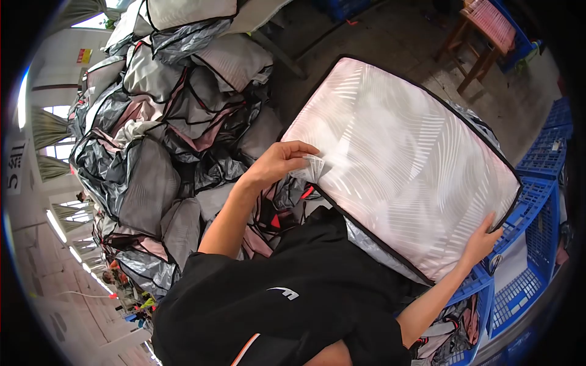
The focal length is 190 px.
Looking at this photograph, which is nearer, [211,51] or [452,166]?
[452,166]

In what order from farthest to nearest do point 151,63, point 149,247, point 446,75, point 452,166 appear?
1. point 446,75
2. point 149,247
3. point 151,63
4. point 452,166

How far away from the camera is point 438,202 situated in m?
0.307

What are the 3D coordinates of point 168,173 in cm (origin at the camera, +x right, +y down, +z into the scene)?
(-53.3, -3.2, 67.3)

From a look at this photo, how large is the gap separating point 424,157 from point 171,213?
2.985 feet

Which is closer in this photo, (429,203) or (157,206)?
(429,203)

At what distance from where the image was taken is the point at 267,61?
0.701 m

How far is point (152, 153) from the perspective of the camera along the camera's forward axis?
0.558 meters

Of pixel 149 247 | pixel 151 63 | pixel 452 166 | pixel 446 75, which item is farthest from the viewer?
pixel 446 75

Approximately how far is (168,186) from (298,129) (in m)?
0.631

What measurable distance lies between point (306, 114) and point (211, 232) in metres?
0.342

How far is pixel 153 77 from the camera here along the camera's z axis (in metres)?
0.480

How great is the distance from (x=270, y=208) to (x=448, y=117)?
0.986 metres

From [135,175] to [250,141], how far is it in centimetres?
57.8

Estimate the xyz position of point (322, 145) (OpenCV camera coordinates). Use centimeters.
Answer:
(6.4, -7.9, 40.3)

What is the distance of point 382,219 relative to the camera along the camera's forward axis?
336 millimetres

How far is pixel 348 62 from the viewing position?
1.297ft

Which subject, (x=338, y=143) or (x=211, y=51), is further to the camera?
(x=211, y=51)

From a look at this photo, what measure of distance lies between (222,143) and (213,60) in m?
0.462

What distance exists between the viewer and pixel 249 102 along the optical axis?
875 mm

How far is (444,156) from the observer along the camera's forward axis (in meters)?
0.298

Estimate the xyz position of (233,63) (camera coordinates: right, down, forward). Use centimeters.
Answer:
(-22.9, -45.4, 59.3)

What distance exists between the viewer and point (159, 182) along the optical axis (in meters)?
0.621
